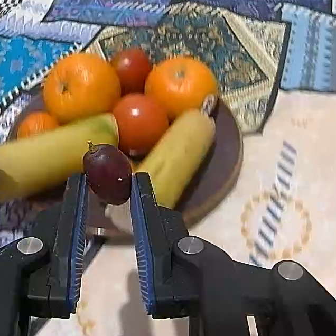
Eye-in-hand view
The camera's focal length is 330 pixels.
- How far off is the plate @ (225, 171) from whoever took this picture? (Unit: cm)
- 24.1 centimeters
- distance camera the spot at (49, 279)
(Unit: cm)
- 7.2 centimeters
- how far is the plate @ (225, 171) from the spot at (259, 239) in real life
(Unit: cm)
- 5.7 centimeters
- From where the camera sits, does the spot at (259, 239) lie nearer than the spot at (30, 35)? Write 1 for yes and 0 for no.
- 1
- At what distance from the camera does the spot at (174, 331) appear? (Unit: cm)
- 18.2 centimeters
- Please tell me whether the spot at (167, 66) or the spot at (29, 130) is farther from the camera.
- The spot at (167, 66)
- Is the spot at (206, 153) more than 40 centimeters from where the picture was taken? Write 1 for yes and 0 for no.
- 0
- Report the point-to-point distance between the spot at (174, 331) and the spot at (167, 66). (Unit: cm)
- 20.5 centimeters
